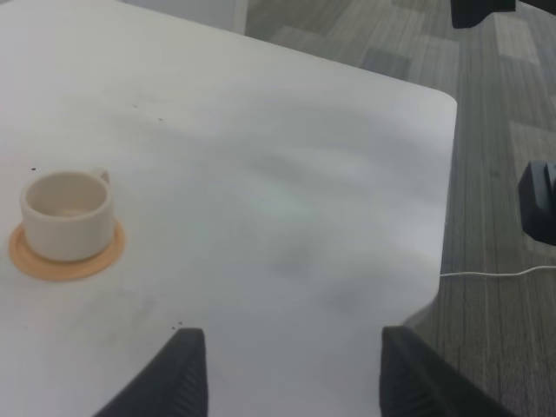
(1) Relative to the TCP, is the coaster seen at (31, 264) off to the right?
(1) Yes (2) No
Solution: (2)
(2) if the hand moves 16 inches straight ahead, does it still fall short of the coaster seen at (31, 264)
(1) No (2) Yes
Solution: (1)
